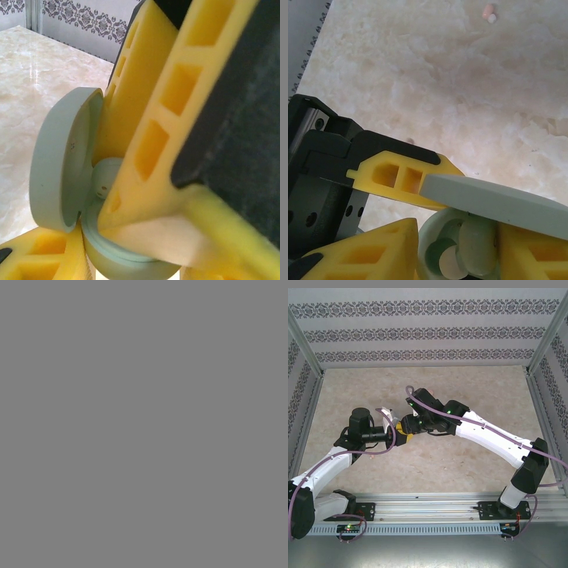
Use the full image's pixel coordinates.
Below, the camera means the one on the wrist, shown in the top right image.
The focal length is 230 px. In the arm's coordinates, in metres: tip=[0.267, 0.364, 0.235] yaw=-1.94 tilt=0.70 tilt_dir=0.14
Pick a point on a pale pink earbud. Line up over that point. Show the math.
Pale pink earbud: pixel (488, 11)
Going straight down, the gripper lands at: (457, 229)
Gap right in the image: about -0.031 m, ignoring height (the point only appears right of the landing spot because of the viewpoint)
Gap up in the image: about 0.257 m
Image right, in the arm's axes = (cos(yaw), sin(yaw)) = (cos(-1.94), sin(-1.94)) = (-0.361, -0.933)
Image up, in the arm's axes = (-sin(yaw), cos(yaw)) = (0.933, -0.361)
Move = gap right * image right + gap up * image up = -0.031 * (-0.361, -0.933) + 0.257 * (0.933, -0.361) = (0.251, -0.064) m
New position = tip + move = (0.267, 0.364) + (0.251, -0.064) = (0.518, 0.300) m
Length of the move = sqrt(0.251^2 + (-0.064)^2) = 0.259 m
Lined up before the move (within 0.02 m)? 0.259 >= 0.02, so no
